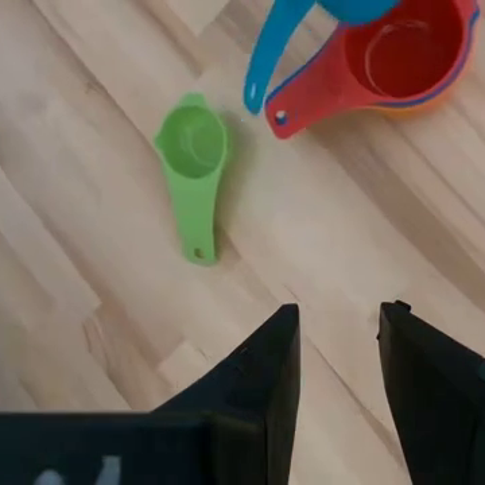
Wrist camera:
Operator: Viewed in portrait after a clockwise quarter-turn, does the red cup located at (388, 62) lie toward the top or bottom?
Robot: bottom
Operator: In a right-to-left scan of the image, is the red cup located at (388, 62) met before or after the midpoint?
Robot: before
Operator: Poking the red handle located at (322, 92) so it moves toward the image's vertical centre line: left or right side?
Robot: right
